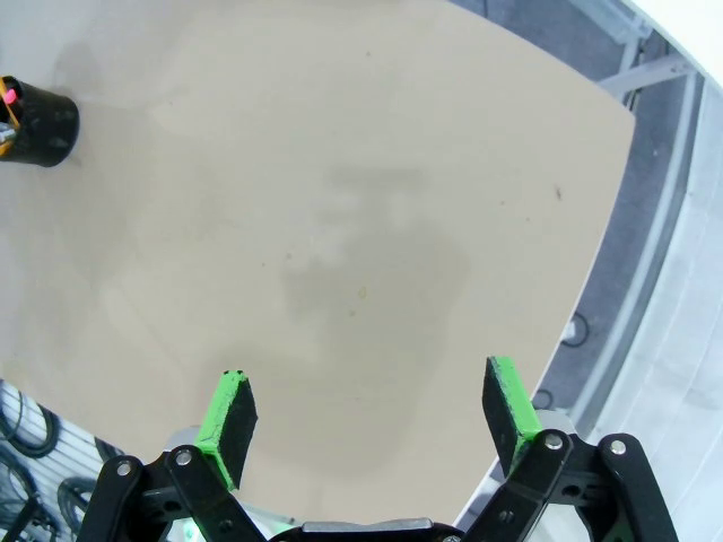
How far away does the pen holder at x=36, y=127 sit from the point where this was shot?
Answer:
About 27.3cm
For my depth test, please say which of pixel x=700, y=237 and pixel x=342, y=422 is the farther object.
Answer:
Pixel x=700, y=237
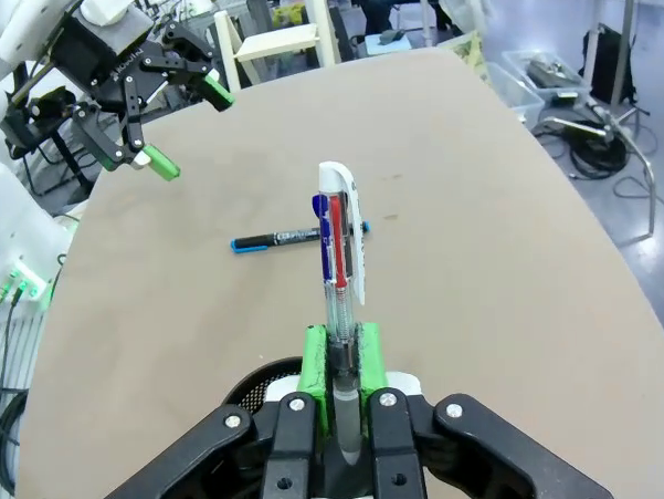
How far away does pixel x=287, y=450 sit from the point where this was shot?
Answer:
About 8.1cm
For my depth test, please say which of pixel x=659, y=153 and pixel x=567, y=398 is the farther object.
Answer:
Pixel x=659, y=153
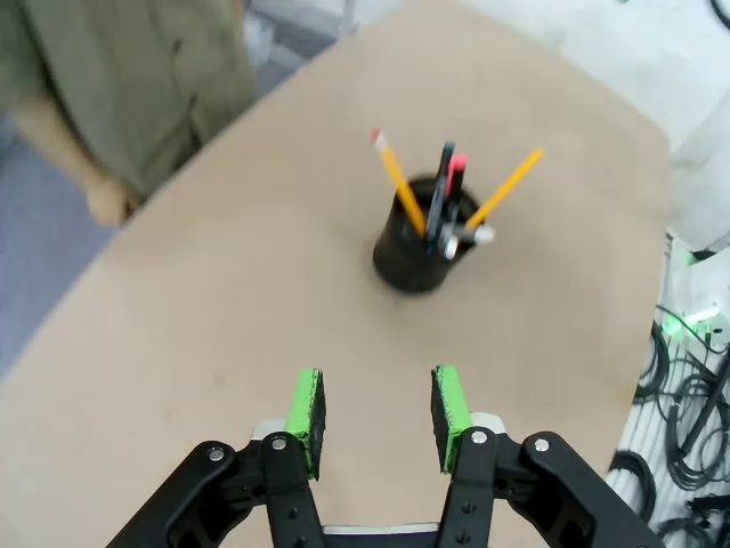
How far away does pixel x=75, y=405 sit from the point where this was shot?
Answer:
About 31.2cm
For my depth test, please say which of the holder at x=419, y=240 and pixel x=481, y=54 is the farther object.
Answer:
Pixel x=481, y=54
